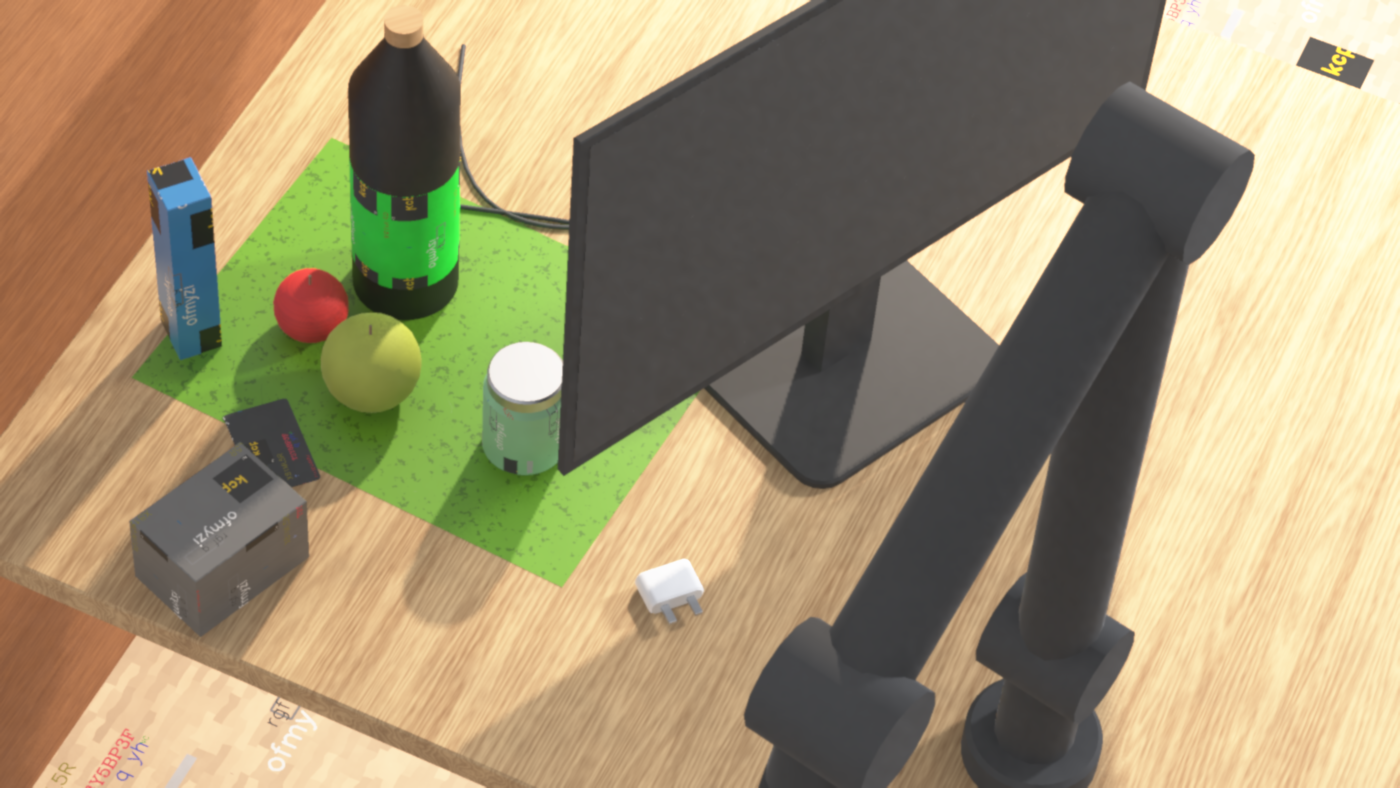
1. How far back from the lens is the card? Use feet.
10 feet.
2. How far away from the viewer does the box at (x=220, y=539) sit? Use feet.
9 feet.
3. Would the box at (x=220, y=539) make it through a 0.2 feet-wide passage?
No.
